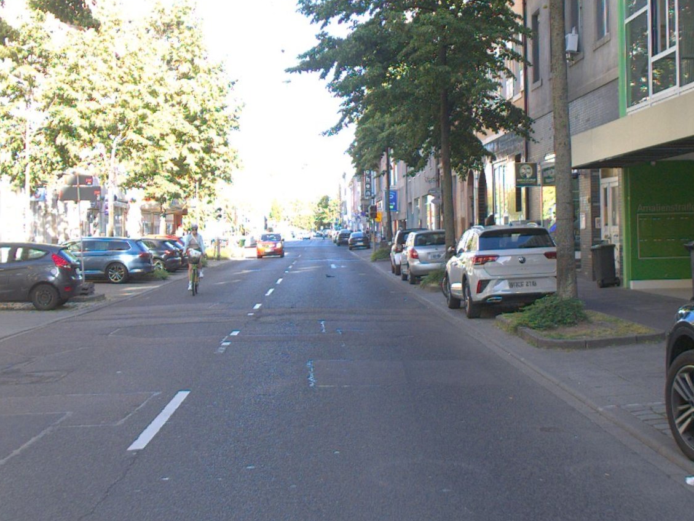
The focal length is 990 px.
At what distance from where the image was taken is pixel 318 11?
88.1 ft

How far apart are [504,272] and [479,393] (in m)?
7.59

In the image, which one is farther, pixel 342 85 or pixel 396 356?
pixel 342 85

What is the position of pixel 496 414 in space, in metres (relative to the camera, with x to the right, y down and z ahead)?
(1.24, 1.22, 8.25)

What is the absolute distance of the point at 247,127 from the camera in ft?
148

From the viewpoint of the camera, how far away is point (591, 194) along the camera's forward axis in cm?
2451

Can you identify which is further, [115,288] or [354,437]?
[115,288]

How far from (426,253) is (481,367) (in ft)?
59.6

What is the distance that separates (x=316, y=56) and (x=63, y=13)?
10.4m

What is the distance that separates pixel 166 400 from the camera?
9047mm

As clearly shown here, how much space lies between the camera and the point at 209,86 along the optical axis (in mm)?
43981

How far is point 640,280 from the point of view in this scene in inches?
846

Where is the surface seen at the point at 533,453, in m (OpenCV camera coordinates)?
(1.29, 1.27, 6.90)

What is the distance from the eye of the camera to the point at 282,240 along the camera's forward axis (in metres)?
63.1

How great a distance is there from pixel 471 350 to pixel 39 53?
16.3m

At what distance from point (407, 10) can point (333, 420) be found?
52.3 feet

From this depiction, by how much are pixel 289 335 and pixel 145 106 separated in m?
22.4

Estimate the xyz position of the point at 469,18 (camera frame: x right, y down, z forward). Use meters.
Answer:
(3.03, -5.70, 24.36)

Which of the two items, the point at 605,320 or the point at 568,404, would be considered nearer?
the point at 568,404

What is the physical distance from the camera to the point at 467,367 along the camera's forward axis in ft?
36.0

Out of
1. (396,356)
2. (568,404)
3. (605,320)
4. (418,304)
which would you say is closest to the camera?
(568,404)

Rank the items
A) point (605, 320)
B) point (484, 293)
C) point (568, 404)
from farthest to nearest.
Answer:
point (484, 293) → point (605, 320) → point (568, 404)

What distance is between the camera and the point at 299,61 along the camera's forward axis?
2644cm
